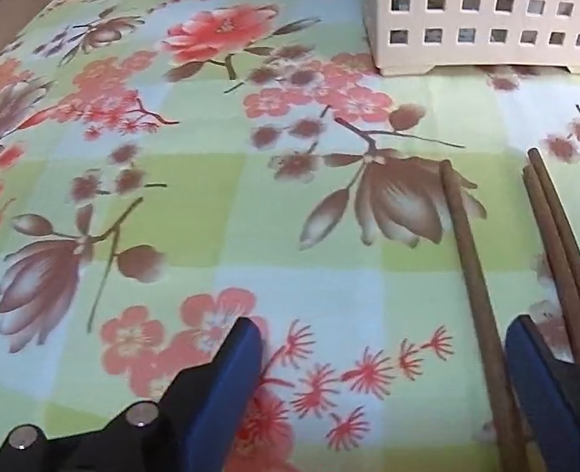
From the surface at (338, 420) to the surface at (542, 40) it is 20.0 centimetres.
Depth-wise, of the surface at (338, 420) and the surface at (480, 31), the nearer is the surface at (338, 420).
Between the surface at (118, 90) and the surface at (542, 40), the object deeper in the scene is the surface at (118, 90).
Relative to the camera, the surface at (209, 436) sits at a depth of 8.5 centimetres.
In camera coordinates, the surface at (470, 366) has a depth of 12.3 centimetres.
